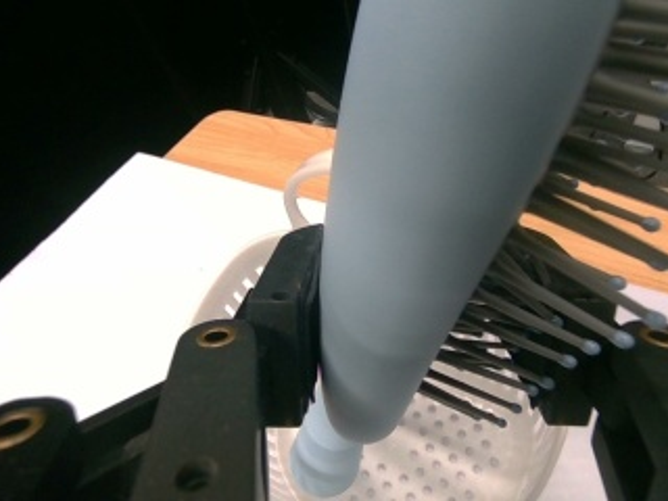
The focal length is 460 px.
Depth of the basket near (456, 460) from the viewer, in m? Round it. 0.20 meters.
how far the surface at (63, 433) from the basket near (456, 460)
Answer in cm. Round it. 19 centimeters.
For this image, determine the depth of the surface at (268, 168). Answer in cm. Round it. 41 centimeters.
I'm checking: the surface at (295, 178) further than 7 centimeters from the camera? Yes.
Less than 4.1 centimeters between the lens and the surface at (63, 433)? No.
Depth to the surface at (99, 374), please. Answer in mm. 299 millimeters.
